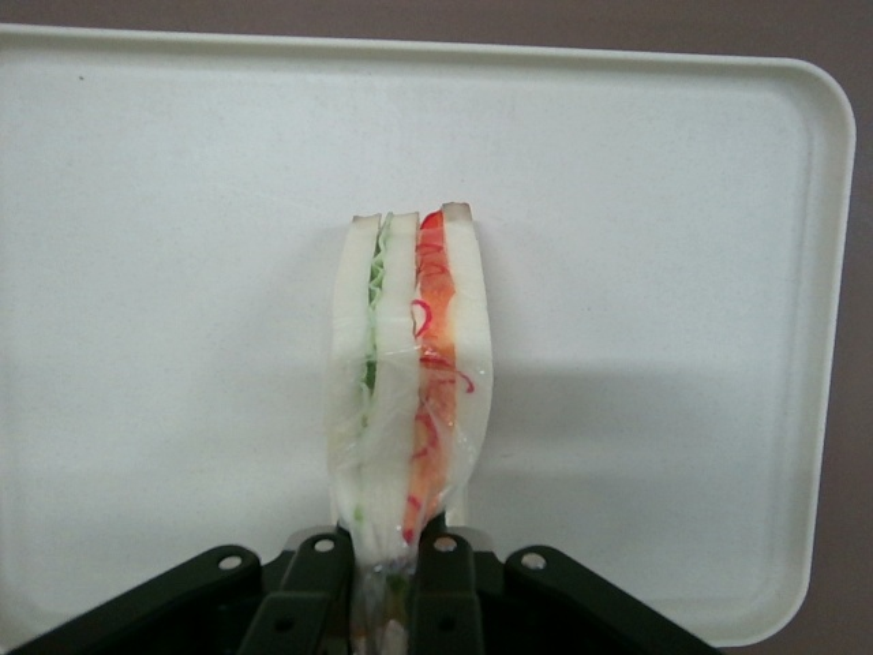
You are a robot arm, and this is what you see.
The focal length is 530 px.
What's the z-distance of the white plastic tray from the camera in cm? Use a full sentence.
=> The white plastic tray appears at a camera distance of 23.5 cm.
